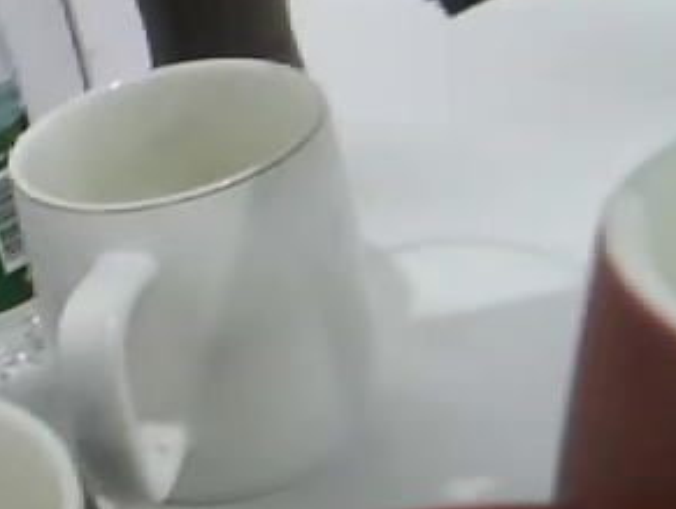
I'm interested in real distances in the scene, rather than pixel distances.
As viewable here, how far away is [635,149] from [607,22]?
0.388 ft

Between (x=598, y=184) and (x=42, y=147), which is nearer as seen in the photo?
(x=42, y=147)

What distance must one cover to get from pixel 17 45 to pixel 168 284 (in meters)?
0.27

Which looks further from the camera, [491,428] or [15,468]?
[491,428]

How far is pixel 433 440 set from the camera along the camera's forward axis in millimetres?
292

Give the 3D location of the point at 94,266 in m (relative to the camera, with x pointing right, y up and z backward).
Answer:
(-0.054, -0.002, -0.248)

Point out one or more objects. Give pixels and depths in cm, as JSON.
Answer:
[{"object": "white mug", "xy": [214, 273], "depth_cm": 25.4}]

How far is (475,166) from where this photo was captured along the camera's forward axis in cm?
41.7

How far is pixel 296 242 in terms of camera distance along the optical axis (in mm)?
264

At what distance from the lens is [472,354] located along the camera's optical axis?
1.056ft

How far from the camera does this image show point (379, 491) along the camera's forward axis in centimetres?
27.7

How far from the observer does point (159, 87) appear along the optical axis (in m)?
0.31

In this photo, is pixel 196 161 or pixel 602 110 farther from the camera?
pixel 602 110

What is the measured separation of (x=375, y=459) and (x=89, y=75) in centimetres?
28.7

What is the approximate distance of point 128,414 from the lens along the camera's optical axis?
0.23 meters

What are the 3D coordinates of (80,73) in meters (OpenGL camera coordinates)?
(-0.116, 0.082, -0.512)

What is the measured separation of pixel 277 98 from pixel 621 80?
0.667ft

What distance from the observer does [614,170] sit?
1.314 feet
